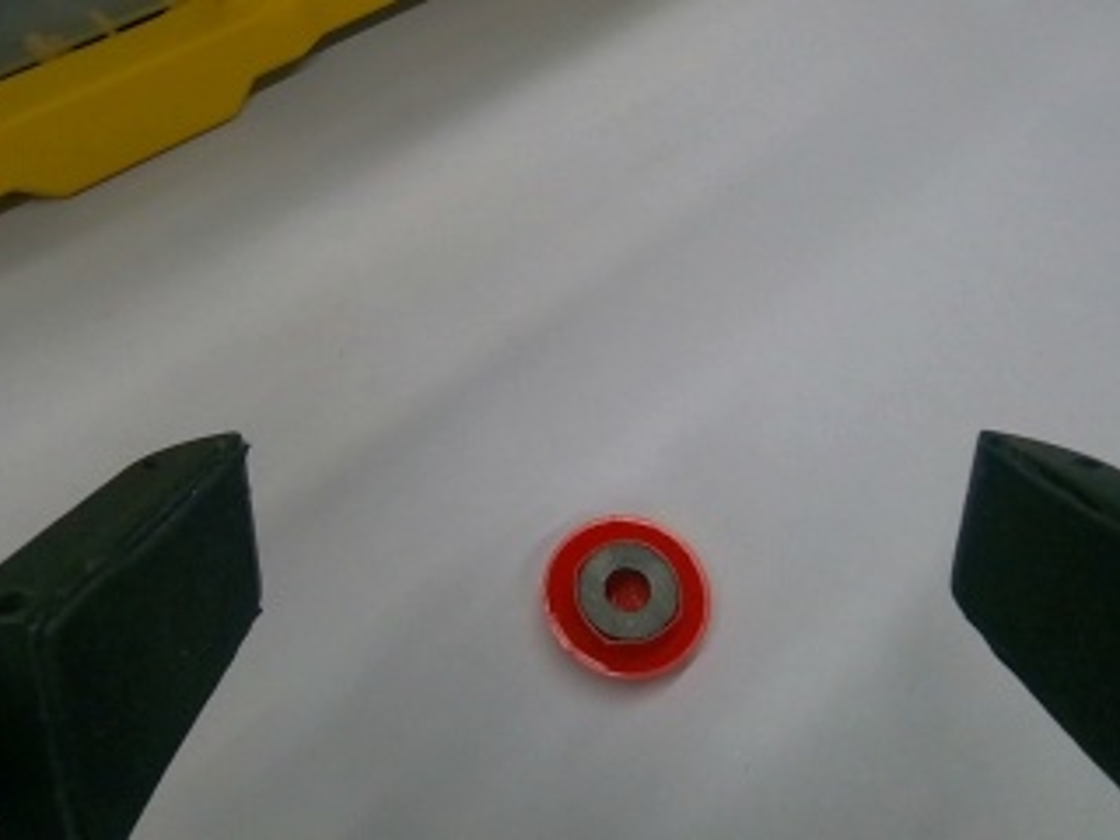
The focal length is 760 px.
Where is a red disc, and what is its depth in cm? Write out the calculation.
Location: (621, 656)
Edge pixels: (544, 598), (708, 598)
Span in the image = 708 - 544 = 164 px
Physical span ~ 2.9 cm
Depth = focal length * physical span / span in the image = 760 * 2.9 / 164 = 13.4 cm
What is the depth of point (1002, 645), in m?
0.09
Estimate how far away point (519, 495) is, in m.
0.15
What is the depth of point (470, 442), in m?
0.16
